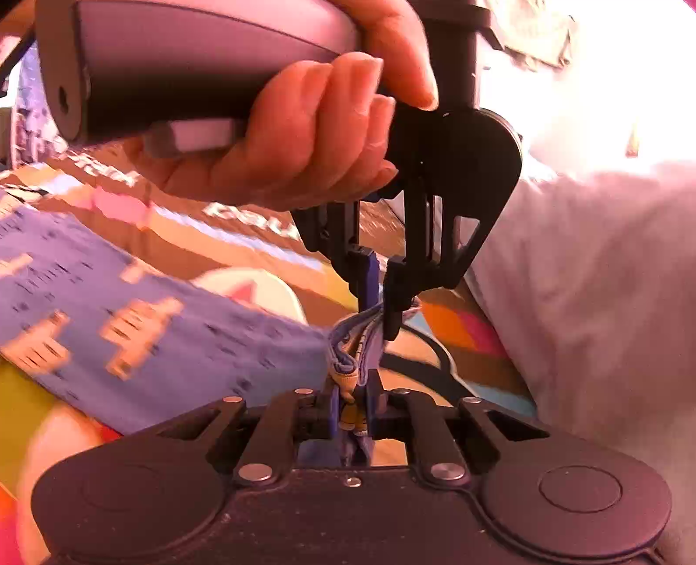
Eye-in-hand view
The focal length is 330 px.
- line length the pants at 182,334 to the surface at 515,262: 0.320 meters.
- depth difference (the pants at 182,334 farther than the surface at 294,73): 0.153 meters.
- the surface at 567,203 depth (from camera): 0.249 meters.
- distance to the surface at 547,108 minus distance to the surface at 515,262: 1.175 meters.
